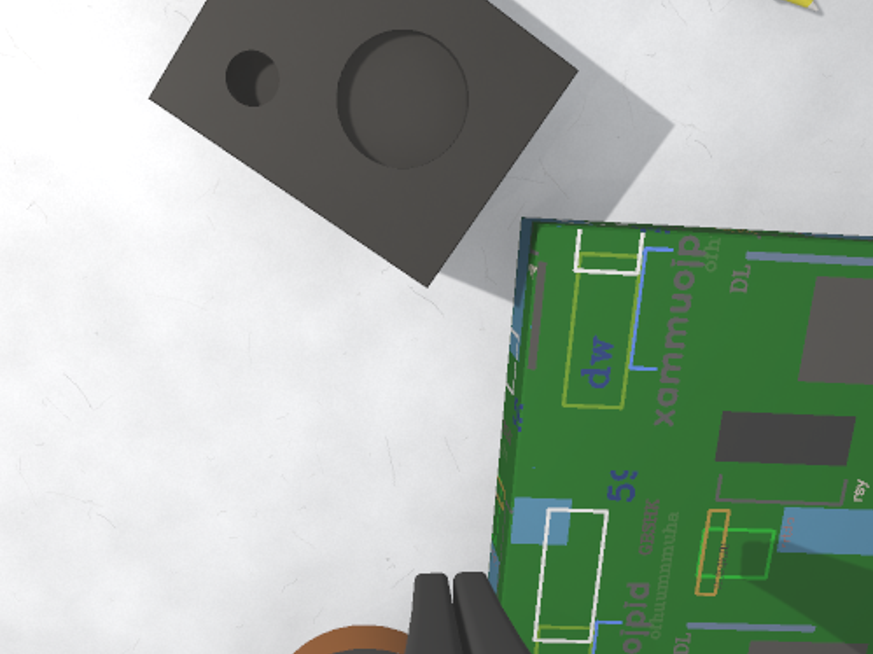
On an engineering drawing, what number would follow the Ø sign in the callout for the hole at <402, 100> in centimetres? 3.2
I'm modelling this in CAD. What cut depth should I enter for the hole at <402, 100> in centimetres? 0.4
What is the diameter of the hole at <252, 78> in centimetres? 1.3
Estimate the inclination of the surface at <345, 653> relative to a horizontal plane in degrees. 89
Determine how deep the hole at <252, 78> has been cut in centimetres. 0.9
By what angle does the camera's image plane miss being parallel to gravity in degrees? 77
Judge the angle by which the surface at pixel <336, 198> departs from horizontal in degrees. 0
